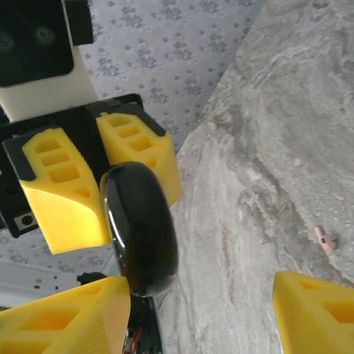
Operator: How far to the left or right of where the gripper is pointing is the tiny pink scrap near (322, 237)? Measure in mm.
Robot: Probably 129 mm right.
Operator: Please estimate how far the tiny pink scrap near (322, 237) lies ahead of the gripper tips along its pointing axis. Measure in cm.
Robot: Looks like 17.5 cm.
